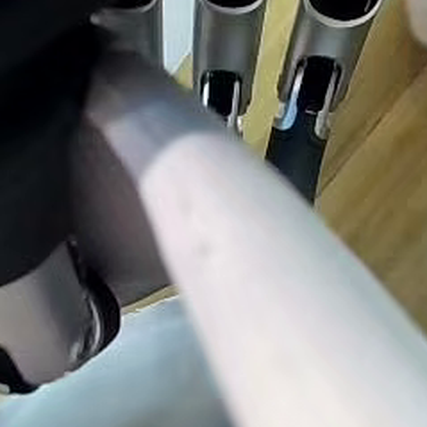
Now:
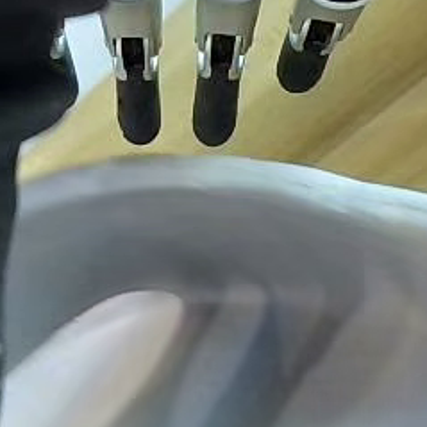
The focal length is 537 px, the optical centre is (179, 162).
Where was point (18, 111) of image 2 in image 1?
on the gripper
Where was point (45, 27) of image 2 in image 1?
on the gripper
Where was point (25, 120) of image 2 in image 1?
on the gripper
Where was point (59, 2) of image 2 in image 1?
on the gripper
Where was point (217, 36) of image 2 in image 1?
on the gripper
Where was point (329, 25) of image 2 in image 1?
on the gripper
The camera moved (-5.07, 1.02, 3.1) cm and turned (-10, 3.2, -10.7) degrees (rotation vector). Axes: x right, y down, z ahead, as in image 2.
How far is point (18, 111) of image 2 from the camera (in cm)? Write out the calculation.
In image 1: it moves with the camera, so can't triangulate
Depth by eye ≈ 5.4 cm
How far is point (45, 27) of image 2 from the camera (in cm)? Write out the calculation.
In image 1: it moves with the camera, so can't triangulate
Depth by eye ≈ 5.5 cm
